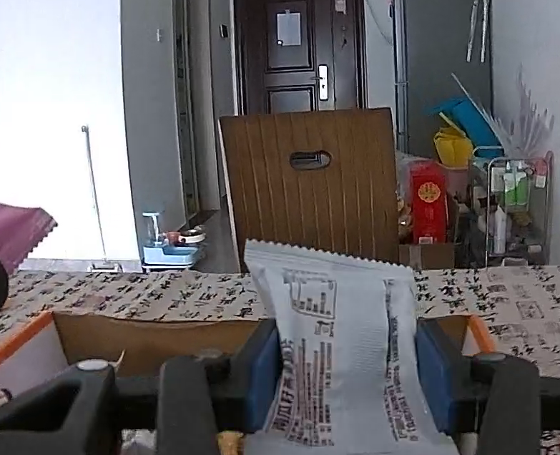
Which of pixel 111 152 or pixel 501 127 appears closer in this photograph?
pixel 501 127

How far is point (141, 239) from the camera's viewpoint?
9.530ft

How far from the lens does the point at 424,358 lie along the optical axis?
0.112 metres

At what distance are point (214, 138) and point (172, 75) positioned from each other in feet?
2.545

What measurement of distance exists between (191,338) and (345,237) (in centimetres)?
83.3

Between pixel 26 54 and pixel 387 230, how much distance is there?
8.048 feet

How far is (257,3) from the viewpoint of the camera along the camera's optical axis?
449.4 cm

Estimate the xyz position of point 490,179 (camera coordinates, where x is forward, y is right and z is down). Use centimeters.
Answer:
(187.2, 78.0, -17.5)

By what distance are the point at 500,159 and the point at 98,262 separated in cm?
218.1

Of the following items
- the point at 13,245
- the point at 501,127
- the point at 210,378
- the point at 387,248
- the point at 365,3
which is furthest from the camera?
the point at 365,3

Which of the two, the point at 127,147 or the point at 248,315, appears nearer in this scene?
the point at 248,315

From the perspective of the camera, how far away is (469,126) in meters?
2.474

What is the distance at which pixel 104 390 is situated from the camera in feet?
0.276

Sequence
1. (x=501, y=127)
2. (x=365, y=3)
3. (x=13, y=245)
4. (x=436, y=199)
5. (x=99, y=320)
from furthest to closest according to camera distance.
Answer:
(x=365, y=3) → (x=501, y=127) → (x=436, y=199) → (x=99, y=320) → (x=13, y=245)

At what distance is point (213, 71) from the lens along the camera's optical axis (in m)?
4.034

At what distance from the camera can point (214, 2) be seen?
159.46 inches

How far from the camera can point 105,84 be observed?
8.711ft

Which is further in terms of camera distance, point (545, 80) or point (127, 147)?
point (127, 147)

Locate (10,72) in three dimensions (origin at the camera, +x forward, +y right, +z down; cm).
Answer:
(270.5, -158.2, -86.1)

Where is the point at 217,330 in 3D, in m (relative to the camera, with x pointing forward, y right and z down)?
(0.374, -0.045, 0.073)

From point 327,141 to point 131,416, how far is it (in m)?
1.120

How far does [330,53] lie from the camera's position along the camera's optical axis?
452.6 cm

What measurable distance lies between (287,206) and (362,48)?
3.692 metres
